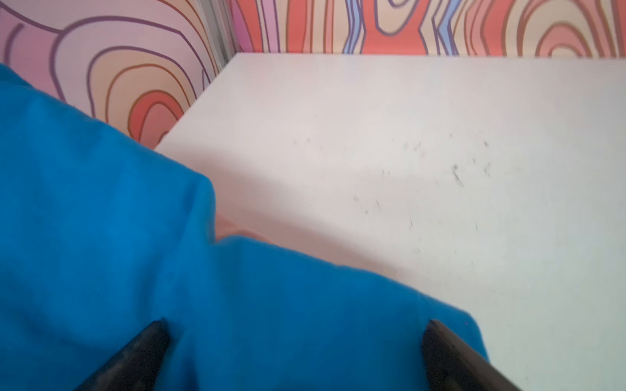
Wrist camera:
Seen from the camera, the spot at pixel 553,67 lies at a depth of three hundred twenty-two millimetres.
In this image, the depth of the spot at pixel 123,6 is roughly two hundred seventy-three millimetres.
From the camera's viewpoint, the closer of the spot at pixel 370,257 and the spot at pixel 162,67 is the spot at pixel 370,257.
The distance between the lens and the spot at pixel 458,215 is two hundred eight millimetres.
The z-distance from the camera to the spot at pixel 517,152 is two hundred forty-four millimetres.
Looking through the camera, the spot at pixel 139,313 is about ninety-five millimetres away.
